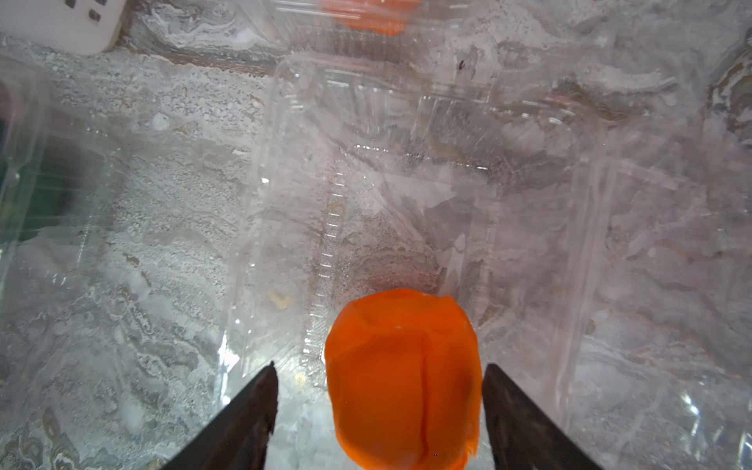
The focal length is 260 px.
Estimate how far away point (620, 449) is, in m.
0.152
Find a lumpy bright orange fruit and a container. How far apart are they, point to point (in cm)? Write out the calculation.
Lumpy bright orange fruit: pixel (400, 353), depth ≈ 9.9 cm
Container: pixel (421, 185), depth ≈ 15.6 cm
Gap across the image ≈ 7.0 cm
Depth gap = 15.6 − 9.9 = 5.7 cm
Total distance = √(gap across the image² + depth gap²) = √(7.0² + 5.7²) = 9.0 cm
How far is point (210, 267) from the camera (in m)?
0.163
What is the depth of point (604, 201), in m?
0.151
